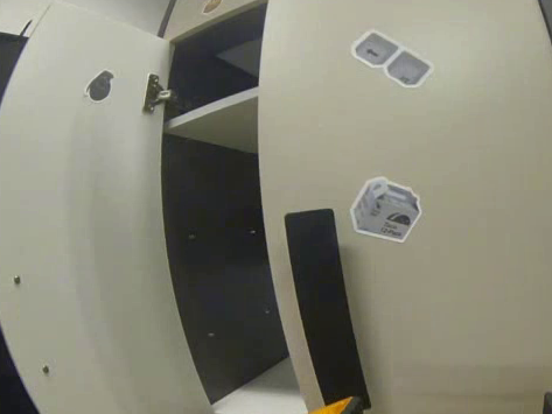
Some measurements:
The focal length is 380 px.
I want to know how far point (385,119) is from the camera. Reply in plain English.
Point (385,119) sits about 11.6 in away.

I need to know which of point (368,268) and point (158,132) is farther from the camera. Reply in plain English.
Point (158,132) is more distant.

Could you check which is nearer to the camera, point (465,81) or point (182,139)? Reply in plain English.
Point (465,81) is closer.

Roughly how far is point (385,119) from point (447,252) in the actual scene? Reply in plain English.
Somewhere around 5.4 in.

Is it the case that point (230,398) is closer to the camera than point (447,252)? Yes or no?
no

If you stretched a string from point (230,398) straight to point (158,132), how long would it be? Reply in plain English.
approx 18.9 in

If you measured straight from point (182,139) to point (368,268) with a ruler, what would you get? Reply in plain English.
Approximately 16.3 in.

